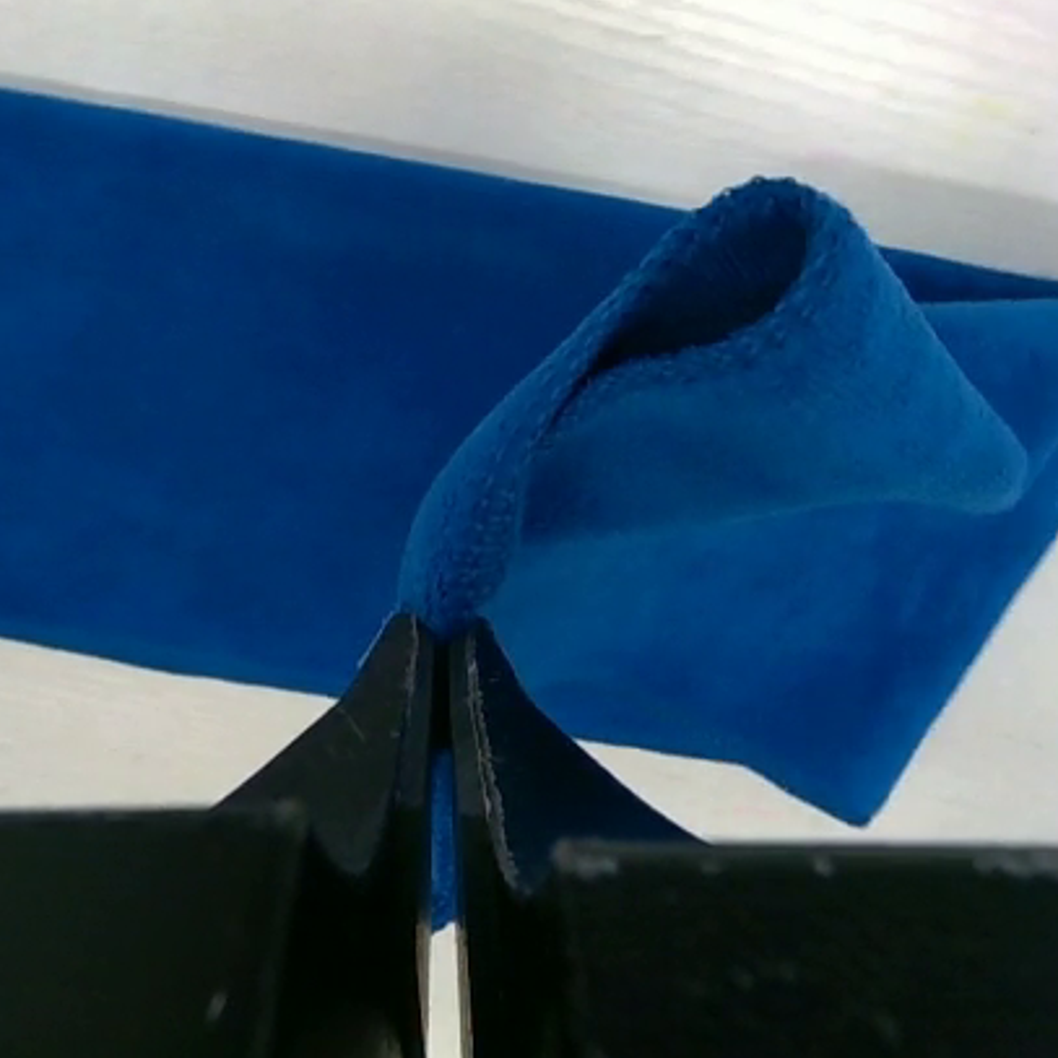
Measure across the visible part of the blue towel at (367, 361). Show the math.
True span ≈ 14.6 cm
Opposite edges: (305, 690), (406, 161)
Span in the image = √((406 - 305)² + (690 - 161)²) = 539 px
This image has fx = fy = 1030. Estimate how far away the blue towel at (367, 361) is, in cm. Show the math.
Depth = focal length · true span / span in the image = 1030 · 14.6 / 539 = 27.9 cm
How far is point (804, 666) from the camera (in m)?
0.282
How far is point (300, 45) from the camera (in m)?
0.227
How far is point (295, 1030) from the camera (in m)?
0.041
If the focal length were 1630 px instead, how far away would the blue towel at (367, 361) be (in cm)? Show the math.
Depth = focal length · true span / span in the image = 1630 · 14.6 / 539 = 44.2 cm
